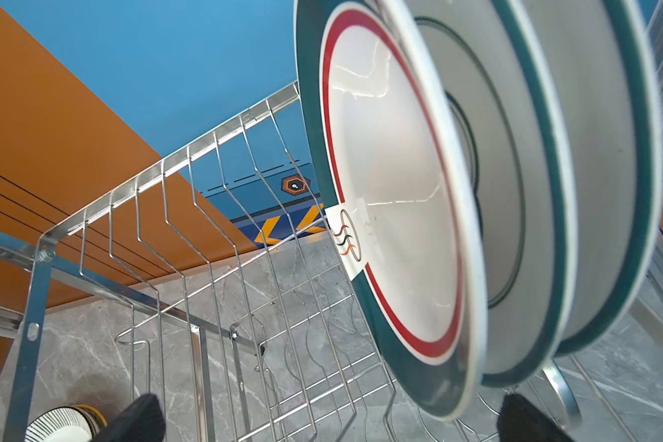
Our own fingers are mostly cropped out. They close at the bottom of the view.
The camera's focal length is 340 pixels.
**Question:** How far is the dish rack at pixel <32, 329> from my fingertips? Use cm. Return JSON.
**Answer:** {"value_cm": 23.7}

